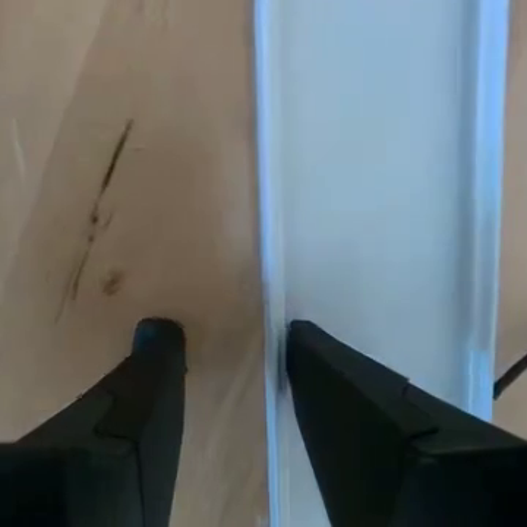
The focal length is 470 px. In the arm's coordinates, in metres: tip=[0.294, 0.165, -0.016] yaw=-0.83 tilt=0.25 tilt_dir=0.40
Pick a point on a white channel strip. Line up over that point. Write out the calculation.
White channel strip: pixel (271, 278)
Spot straight below the gripper: (240, 344)
Offset right in the image ≈ 0.003 m
Offset up in the image ≈ 0.017 m
Image right, in the arm's axes = (cos(yaw), sin(yaw)) = (cos(-0.83), sin(-0.83)) = (0.675, -0.738)
Image up, in the arm's axes = (-sin(yaw), cos(yaw)) = (0.738, 0.675)
Move = offset right × image right + offset up × image up = 0.003 × (0.675, -0.738) + 0.017 × (0.738, 0.675) = (0.015, 0.009) m
New position = tip + move = (0.294, 0.165) + (0.015, 0.009) = (0.309, 0.174) m
Distance to move = √(0.015² + 0.009²) = 0.017 m
Already lined up (within 0.02 m)? 0.017 < 0.02, so yes
